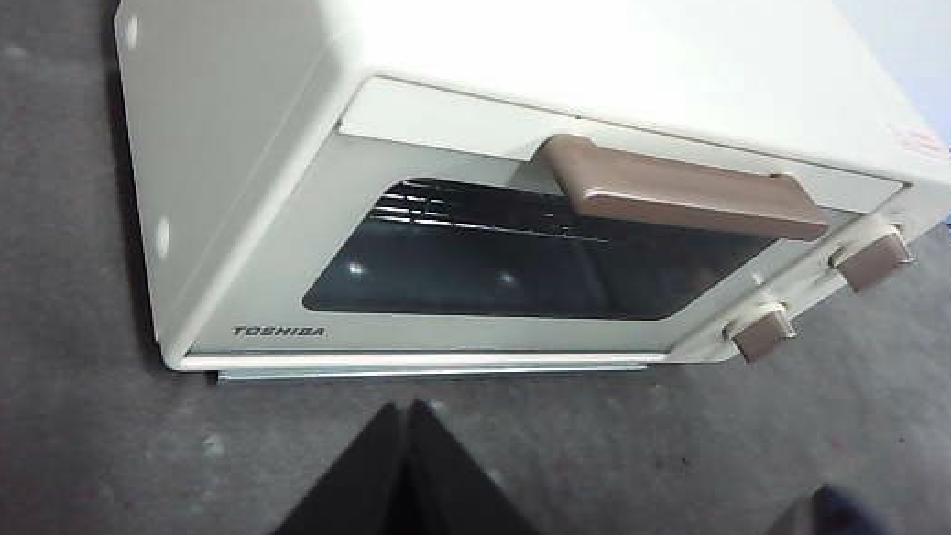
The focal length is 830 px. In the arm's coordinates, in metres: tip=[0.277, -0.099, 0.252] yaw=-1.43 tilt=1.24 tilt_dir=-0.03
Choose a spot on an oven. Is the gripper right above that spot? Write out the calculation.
Oven: at (411, 24)
Where the gripper would land: below the image
Gap right in the image: about 0.007 m
Gap up in the image: about 0.149 m
Image right, in the arm's axes = (cos(yaw), sin(yaw)) = (cos(-1.43), sin(-1.43)) = (0.140, -0.990)
Image up, in the arm's axes = (-sin(yaw), cos(yaw)) = (0.990, 0.140)
Move = gap right * image right + gap up * image up = 0.007 * (0.140, -0.990) + 0.149 * (0.990, 0.140) = (0.148, 0.014) m
New position = tip + move = (0.277, -0.099) + (0.148, 0.014) = (0.425, -0.085) m
Distance to move = sqrt(0.148^2 + 0.014^2) = 0.149 m
Lined up (within 0.02 m)? 0.149 >= 0.02, so no
